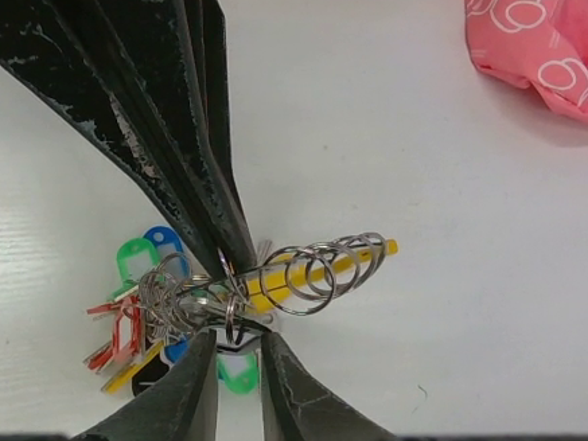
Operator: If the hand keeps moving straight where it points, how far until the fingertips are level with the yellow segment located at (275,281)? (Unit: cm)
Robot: 1.8 centimeters
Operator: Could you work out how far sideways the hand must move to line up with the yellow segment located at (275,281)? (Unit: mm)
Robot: Right by 11 millimeters
